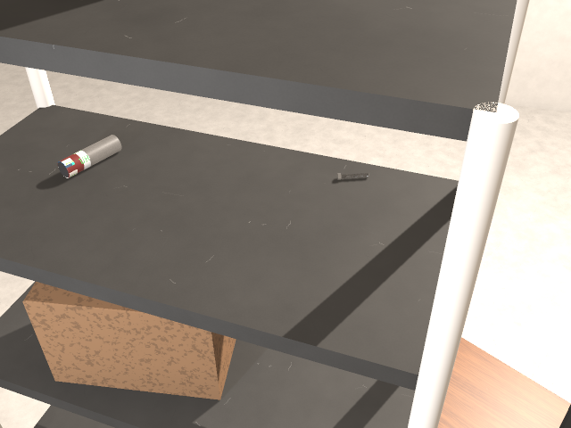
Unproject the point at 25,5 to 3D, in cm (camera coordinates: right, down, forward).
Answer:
(-13.3, -10.6, 30.5)

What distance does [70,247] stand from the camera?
393 millimetres

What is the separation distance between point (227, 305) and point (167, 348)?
0.120 meters

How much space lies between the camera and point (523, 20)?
0.362m

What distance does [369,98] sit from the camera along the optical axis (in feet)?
0.744

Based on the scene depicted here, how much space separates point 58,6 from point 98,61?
65 millimetres

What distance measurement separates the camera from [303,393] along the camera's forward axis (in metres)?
0.485

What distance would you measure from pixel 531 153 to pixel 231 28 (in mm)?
3001

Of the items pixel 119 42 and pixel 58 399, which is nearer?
pixel 119 42

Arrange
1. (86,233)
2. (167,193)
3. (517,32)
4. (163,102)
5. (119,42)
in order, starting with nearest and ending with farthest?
(119,42) → (517,32) → (86,233) → (167,193) → (163,102)

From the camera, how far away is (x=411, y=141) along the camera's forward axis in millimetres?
3100

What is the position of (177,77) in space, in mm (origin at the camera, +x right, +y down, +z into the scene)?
(-45, -58, 252)

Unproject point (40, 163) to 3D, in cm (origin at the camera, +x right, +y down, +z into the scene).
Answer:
(-19.3, -4.0, 47.2)

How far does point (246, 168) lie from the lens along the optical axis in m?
0.463

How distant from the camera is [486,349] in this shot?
6.702 ft

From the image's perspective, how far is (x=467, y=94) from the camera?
223 mm

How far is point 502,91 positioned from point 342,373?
0.846 feet

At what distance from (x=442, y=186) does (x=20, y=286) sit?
2201mm

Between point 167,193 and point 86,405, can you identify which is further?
point 86,405

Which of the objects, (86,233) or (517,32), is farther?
(86,233)

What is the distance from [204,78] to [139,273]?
0.167 metres

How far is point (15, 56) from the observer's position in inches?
10.92

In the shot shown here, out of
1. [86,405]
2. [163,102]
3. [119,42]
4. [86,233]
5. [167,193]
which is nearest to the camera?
[119,42]
